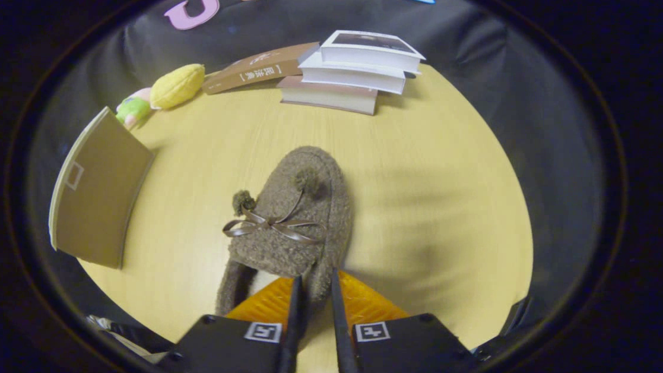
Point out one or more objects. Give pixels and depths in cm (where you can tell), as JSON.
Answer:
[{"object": "pale wooden table", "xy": [441, 215], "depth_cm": 21.3}, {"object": "yellow plush toy", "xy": [177, 86]}]

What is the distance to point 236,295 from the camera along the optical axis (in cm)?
12.7

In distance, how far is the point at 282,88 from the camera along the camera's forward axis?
0.284 m

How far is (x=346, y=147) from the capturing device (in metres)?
0.260

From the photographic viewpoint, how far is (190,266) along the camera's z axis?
18.2cm

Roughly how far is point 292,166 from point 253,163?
3.72 inches

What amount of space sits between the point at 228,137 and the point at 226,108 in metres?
0.104

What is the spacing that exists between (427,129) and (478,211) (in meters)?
0.163

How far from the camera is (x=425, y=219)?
211mm

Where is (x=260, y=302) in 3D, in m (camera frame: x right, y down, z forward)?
(-0.041, 0.077, 0.089)

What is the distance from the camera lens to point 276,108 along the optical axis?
0.304 metres

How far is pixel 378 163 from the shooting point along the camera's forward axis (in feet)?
0.813

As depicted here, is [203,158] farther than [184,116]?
No

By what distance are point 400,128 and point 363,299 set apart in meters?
0.269

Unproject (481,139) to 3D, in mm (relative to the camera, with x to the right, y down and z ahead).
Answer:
(279, -106, 273)

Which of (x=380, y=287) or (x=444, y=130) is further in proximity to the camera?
(x=444, y=130)

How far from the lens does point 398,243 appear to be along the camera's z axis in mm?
199
